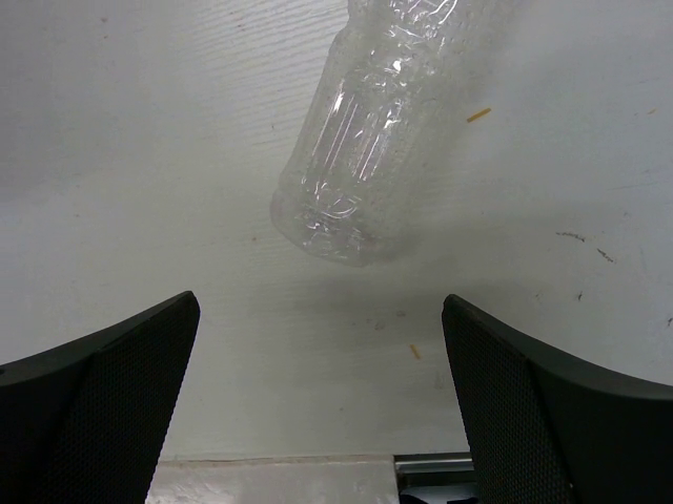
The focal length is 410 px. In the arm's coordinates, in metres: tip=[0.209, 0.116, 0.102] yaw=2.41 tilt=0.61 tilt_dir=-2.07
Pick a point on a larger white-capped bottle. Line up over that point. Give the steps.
Larger white-capped bottle: pixel (340, 205)
Spot straight below the gripper: (351, 240)
Gap right in the picture ≈ -0.007 m
Gap up in the picture ≈ 0.020 m
Picture right, in the arm's axes = (cos(yaw), sin(yaw)) = (cos(2.41), sin(2.41)) = (-0.744, 0.668)
Picture up, in the arm's axes = (-sin(yaw), cos(yaw)) = (-0.668, -0.744)
Move = gap right × picture right + gap up × picture up = -0.007 × (-0.744, 0.668) + 0.020 × (-0.668, -0.744) = (-0.008, -0.020) m
Target = tip + move = (0.209, 0.116) + (-0.008, -0.020) = (0.201, 0.096) m
Distance to move = √((-0.008)² + (-0.020)²) = 0.022 m
Already lined up (within 0.02 m)? 0.022 ≥ 0.02, so no
